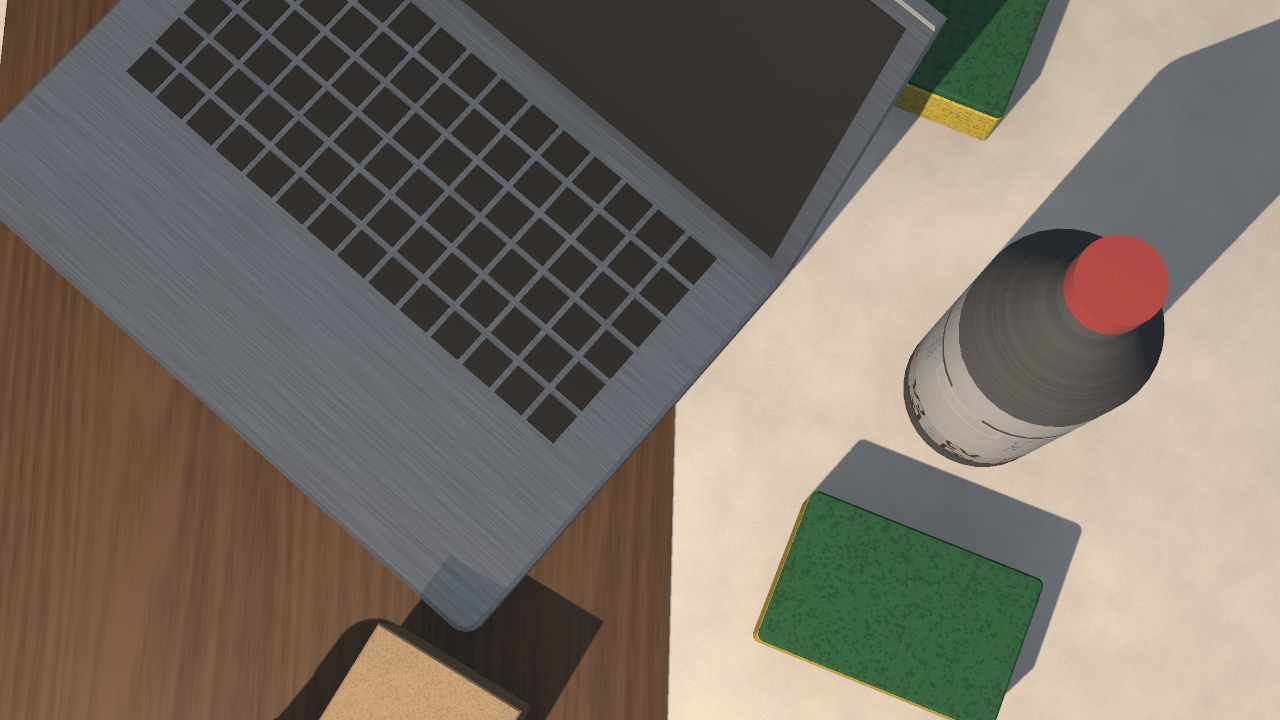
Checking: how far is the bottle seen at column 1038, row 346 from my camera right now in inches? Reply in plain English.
It's roughly 21.2 in from the lens.
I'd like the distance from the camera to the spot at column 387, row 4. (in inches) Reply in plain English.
28.9 in or so.
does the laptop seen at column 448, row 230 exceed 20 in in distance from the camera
Yes
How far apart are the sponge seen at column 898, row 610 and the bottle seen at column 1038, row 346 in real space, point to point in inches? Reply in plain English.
Roughly 6.4 in in a straight line.
